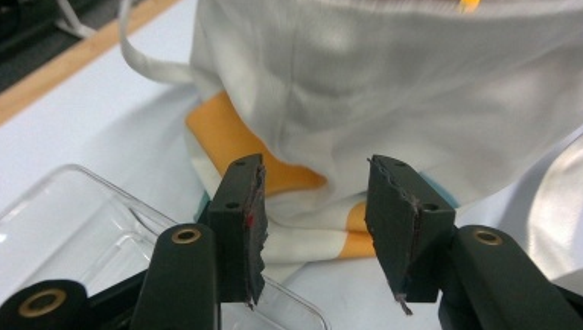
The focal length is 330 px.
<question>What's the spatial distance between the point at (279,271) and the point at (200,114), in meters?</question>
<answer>The distance is about 0.116 meters.</answer>
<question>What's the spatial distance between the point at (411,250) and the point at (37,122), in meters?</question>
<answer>The distance is about 0.350 meters.</answer>
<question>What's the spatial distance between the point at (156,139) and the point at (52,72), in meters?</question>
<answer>The distance is about 0.207 meters.</answer>
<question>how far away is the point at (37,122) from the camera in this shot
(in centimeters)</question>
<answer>Approximately 30.0 centimeters.</answer>
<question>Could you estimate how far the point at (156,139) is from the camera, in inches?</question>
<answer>I'd estimate 11.1 inches.</answer>
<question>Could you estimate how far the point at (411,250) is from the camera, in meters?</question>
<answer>It's 0.077 meters away.</answer>
